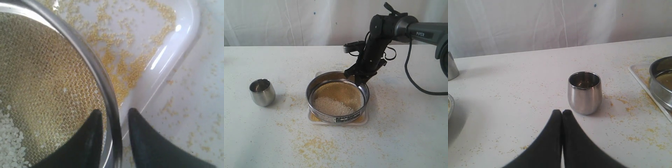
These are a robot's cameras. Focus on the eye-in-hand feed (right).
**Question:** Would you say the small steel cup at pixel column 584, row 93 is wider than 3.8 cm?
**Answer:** Yes.

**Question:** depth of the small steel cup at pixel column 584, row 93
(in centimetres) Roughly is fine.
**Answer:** 33

